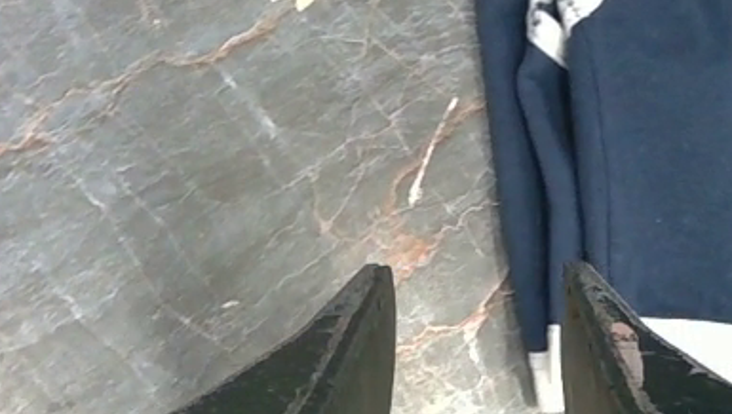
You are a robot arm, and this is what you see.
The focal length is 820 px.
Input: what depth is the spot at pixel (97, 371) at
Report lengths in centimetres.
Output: about 20.2 cm
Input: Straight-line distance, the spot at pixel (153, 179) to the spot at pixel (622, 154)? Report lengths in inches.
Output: about 4.8 in
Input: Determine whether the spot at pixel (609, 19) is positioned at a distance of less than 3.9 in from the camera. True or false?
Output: false
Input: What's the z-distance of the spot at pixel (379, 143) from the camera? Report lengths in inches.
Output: about 8.8 in
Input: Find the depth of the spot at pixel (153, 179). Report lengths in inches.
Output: about 8.2 in
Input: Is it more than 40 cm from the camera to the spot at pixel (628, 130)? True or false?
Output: false
